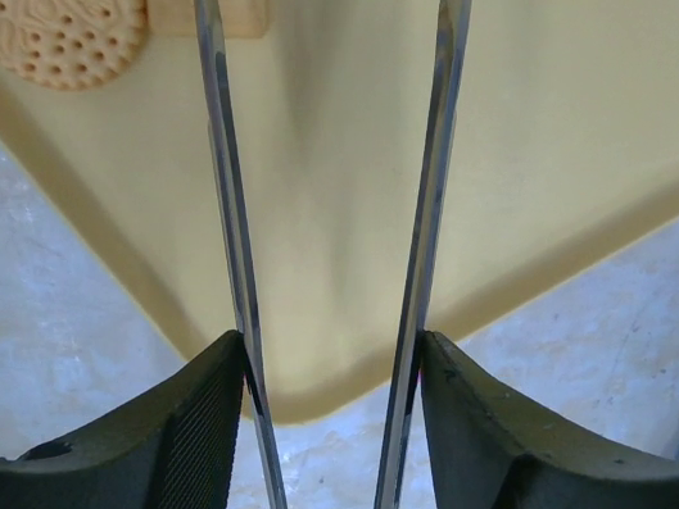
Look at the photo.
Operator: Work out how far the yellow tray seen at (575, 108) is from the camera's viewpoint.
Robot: 203mm.
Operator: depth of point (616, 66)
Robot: 200mm.
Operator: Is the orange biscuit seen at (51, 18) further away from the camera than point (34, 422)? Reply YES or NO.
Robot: NO.
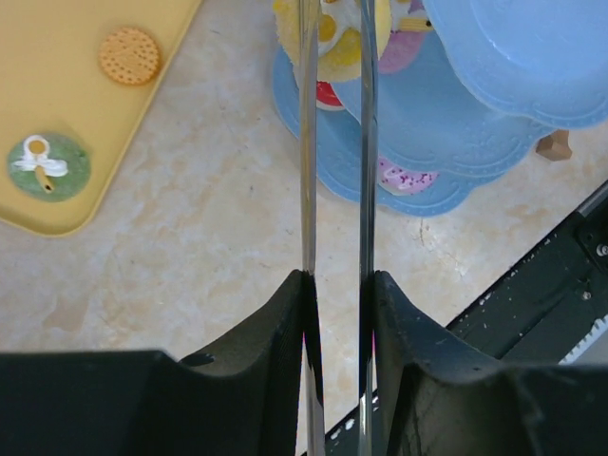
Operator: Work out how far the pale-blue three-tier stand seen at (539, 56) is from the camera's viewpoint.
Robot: 193mm.
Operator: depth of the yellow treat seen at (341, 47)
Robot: 169mm.
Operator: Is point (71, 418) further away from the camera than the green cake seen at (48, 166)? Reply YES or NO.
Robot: NO.
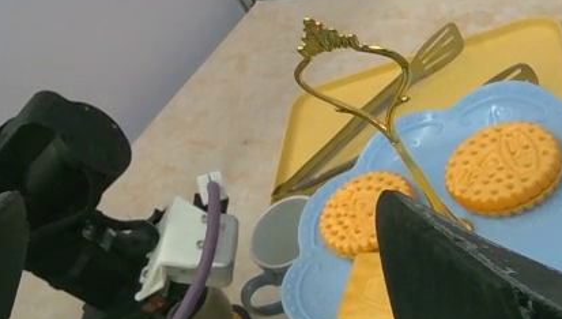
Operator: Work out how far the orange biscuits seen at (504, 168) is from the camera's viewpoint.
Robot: 255mm.
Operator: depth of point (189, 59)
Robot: 1040mm.
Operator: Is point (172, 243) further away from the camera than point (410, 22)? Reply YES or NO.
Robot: NO.
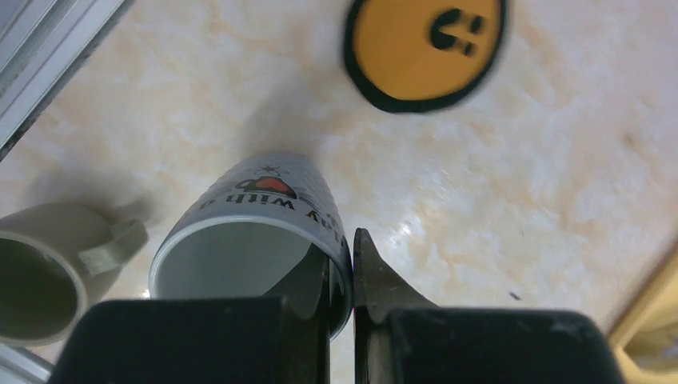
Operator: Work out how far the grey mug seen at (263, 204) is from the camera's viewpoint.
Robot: 116mm.
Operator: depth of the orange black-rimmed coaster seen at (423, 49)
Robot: 184mm.
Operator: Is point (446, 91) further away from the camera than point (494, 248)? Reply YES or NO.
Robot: NO.
